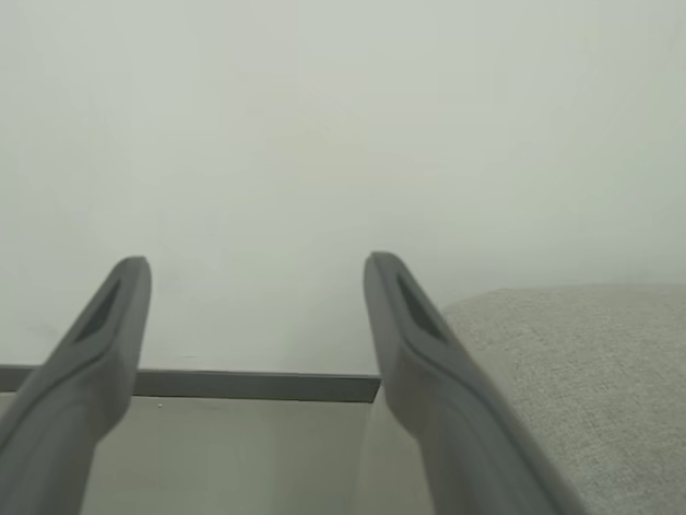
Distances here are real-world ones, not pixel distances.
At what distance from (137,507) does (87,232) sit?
32.8cm

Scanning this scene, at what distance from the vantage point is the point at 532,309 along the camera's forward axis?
15.98 inches

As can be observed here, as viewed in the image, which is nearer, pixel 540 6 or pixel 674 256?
pixel 540 6

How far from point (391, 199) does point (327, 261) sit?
10.7 cm

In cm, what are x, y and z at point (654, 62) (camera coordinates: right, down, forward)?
(31.0, -19.7, 60.7)

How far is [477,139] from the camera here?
0.623 meters

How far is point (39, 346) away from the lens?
676mm

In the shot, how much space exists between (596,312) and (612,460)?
133 mm

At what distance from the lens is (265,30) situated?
1.726 ft

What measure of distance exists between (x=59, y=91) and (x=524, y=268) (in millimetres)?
582

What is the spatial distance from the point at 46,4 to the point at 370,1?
12.47 inches

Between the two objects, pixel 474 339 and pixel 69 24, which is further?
pixel 69 24

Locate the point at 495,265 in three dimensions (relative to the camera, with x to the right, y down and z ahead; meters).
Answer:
(0.182, 0.009, 0.713)

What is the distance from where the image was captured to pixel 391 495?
0.400m

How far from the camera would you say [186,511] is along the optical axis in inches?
23.60

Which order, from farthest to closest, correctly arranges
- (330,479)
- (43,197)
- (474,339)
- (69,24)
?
(330,479), (43,197), (69,24), (474,339)

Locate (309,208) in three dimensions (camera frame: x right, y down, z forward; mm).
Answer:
(-39, -57, 634)

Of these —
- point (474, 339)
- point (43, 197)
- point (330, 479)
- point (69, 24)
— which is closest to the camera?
point (474, 339)

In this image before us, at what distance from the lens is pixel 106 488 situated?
60.4cm

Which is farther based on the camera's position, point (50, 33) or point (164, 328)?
point (164, 328)

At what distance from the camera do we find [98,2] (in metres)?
0.485

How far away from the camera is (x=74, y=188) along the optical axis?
1.883 feet

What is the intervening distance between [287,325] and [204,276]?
5.20 inches
